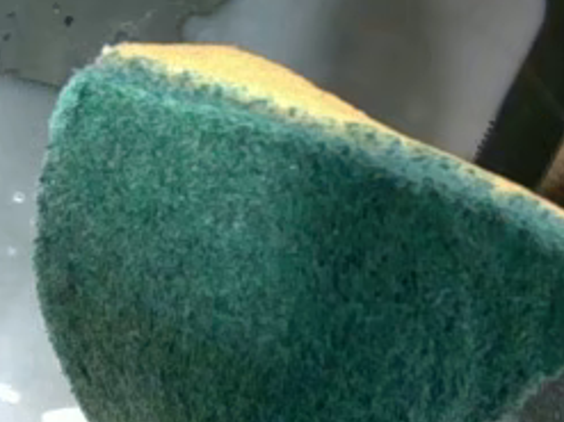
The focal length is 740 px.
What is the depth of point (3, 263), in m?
0.228
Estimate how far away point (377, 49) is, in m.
0.217
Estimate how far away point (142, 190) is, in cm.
7.3
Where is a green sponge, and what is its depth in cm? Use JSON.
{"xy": [323, 295], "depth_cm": 6.9}
